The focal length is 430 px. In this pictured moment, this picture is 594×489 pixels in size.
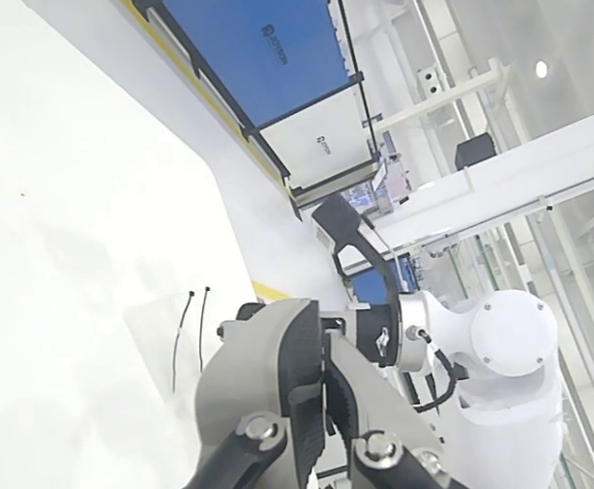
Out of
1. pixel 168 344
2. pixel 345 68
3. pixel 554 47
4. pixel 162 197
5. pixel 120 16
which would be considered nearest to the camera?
pixel 168 344

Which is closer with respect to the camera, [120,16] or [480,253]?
[120,16]

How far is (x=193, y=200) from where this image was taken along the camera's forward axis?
0.654 meters

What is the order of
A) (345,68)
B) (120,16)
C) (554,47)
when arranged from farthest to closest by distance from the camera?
1. (554,47)
2. (345,68)
3. (120,16)

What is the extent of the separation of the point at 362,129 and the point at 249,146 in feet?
2.643

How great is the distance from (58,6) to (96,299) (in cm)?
159.0

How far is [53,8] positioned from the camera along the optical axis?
1558mm

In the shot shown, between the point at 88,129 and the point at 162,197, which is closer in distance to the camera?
the point at 88,129

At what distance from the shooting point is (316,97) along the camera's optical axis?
2.764 metres

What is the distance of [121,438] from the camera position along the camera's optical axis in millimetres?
322

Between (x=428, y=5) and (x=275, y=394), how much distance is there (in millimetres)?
5794

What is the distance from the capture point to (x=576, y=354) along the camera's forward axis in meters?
4.389

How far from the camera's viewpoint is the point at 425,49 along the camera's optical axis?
477.6 centimetres

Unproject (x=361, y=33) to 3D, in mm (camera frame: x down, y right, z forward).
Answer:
(-2089, 677, 4789)

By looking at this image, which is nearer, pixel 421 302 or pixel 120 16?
pixel 421 302

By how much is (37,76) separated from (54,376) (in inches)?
10.40

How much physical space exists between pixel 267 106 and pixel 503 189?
1.852m

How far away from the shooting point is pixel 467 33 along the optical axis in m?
4.951

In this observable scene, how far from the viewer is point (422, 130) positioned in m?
4.734

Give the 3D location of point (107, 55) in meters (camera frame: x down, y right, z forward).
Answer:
(-0.682, -0.706, 1.783)

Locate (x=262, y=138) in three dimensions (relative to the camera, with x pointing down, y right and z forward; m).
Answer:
(-0.670, -0.221, 3.042)

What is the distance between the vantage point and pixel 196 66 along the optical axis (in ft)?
7.871

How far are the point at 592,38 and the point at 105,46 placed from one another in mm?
3761
